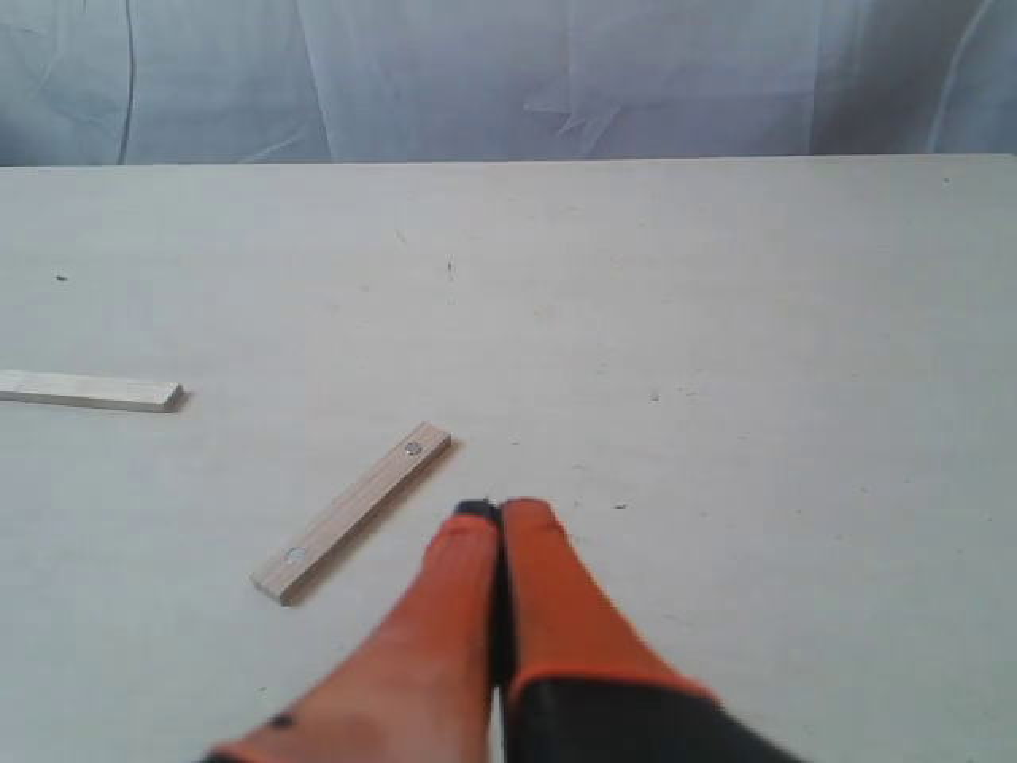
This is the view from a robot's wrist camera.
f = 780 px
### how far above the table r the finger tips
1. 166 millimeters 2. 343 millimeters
1

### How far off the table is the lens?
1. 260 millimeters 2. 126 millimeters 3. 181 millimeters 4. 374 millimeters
1

